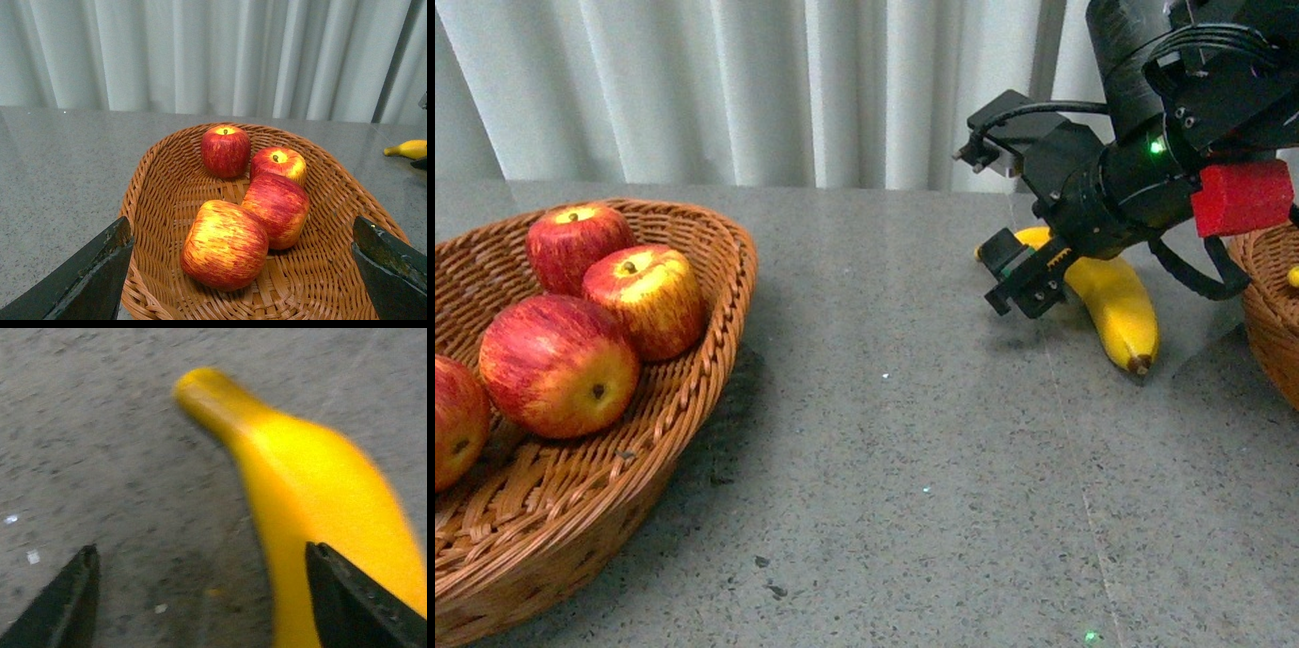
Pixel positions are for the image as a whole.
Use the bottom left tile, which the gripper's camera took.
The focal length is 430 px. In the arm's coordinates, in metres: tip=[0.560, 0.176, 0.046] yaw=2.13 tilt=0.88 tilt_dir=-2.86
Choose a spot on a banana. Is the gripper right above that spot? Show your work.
Banana: pixel (323, 507)
Going straight down, the gripper lands at: (154, 560)
Offset right in the picture: about 0.038 m
Offset up in the picture: about 0.014 m
Picture right, in the arm's axes = (cos(yaw), sin(yaw)) = (cos(2.13), sin(2.13)) = (-0.531, 0.848)
Picture up, in the arm's axes = (-sin(yaw), cos(yaw)) = (-0.848, -0.531)
Move = offset right * picture right + offset up * picture up = 0.038 * (-0.531, 0.848) + 0.014 * (-0.848, -0.531) = (-0.032, 0.025) m
Goal = tip + move = (0.560, 0.176) + (-0.032, 0.025) = (0.528, 0.201) m
Length of the move = sqrt((-0.032)^2 + 0.025^2) = 0.041 m
Lined up (within 0.02 m)? 0.041 >= 0.02, so no
